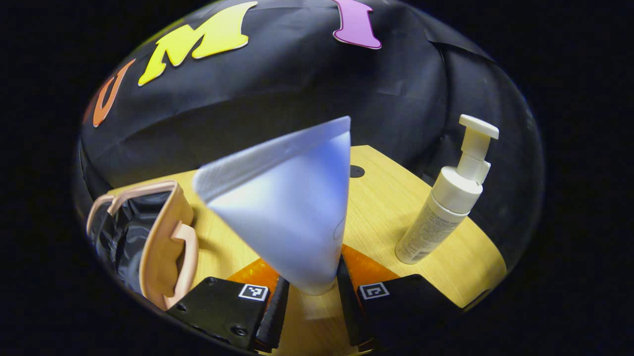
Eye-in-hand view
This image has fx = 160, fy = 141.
Q1. What distance separates the surface at (371, 151) from the camera? Round it. Tell me briefly.
A1. Approximately 42 cm.

Q2. What distance separates the surface at (445, 160) from the camera? Round it. Tell me briefly.
A2. Approximately 42 cm.

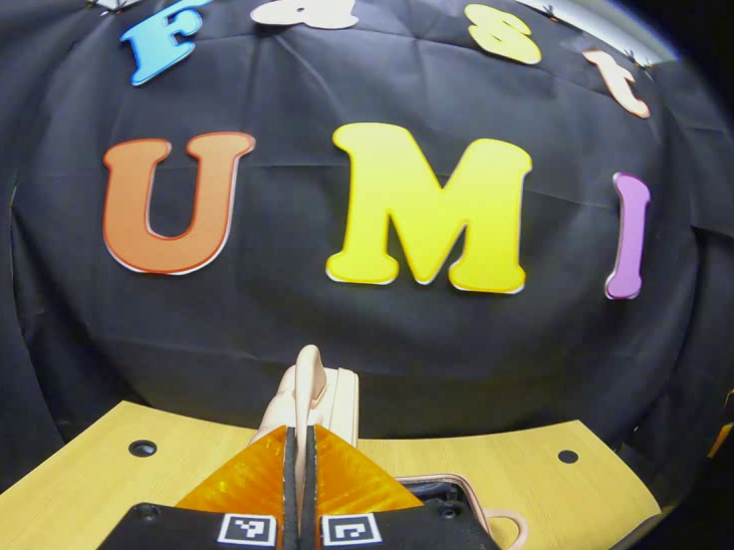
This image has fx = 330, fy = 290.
Q3. What distance separates the surface at (372, 125) from the camera? Round it. Tell me briefly.
A3. Approximately 47 cm.

Q4. What distance separates the surface at (461, 259) from the camera? Round it. Tell me briefly.
A4. Approximately 50 cm.

